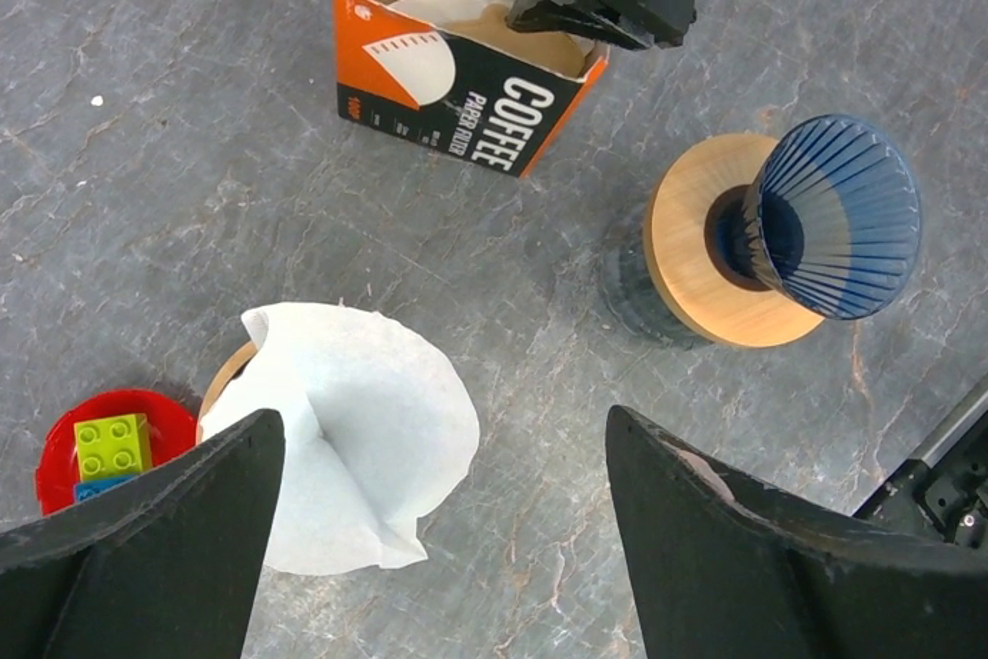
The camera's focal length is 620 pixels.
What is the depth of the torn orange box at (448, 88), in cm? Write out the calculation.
Real size: about 13.6 cm
Edges: (336, 66), (569, 112)
Size in pixels = sqrt((569 - 336)^2 + (112 - 66)^2) = 237 px
Distance from the camera = focal length * real size / size in pixels = 620 * 13.6 / 237 = 35.6 cm
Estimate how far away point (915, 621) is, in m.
0.050
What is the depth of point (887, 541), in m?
0.073
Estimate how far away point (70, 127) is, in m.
0.389
